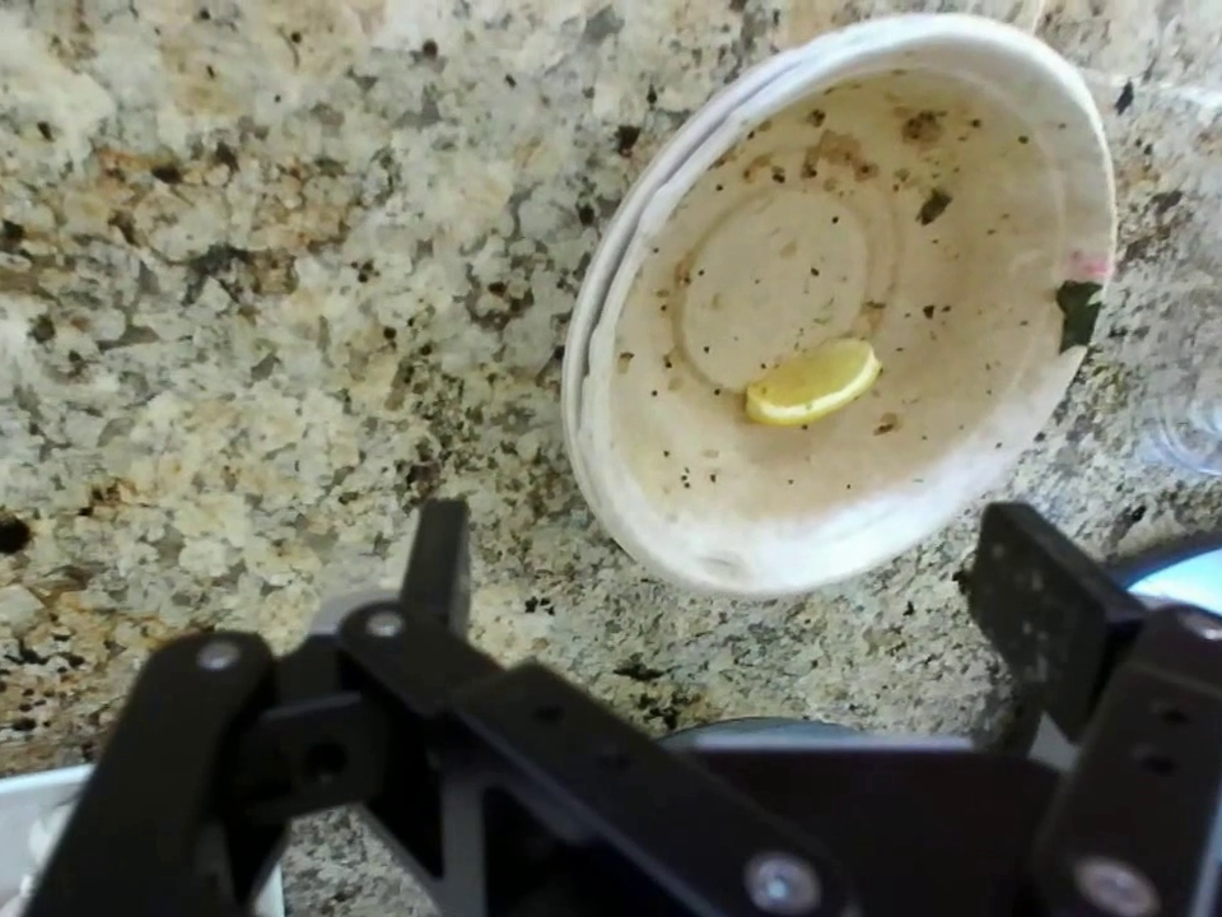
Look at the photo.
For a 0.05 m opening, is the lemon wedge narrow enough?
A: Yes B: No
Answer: A
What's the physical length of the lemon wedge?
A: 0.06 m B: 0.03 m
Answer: A
